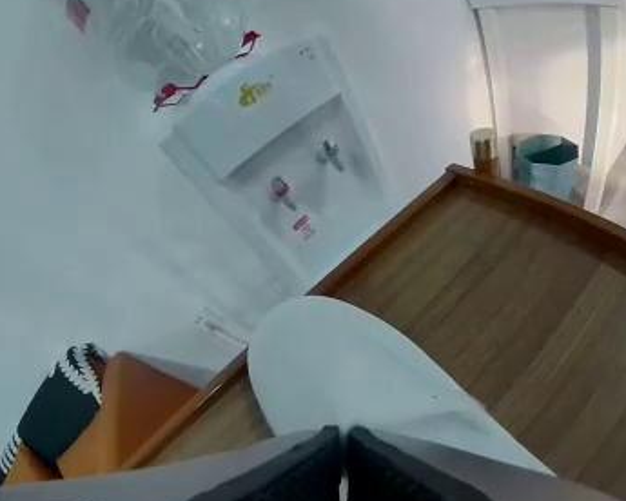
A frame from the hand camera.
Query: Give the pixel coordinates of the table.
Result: (x=576, y=318)
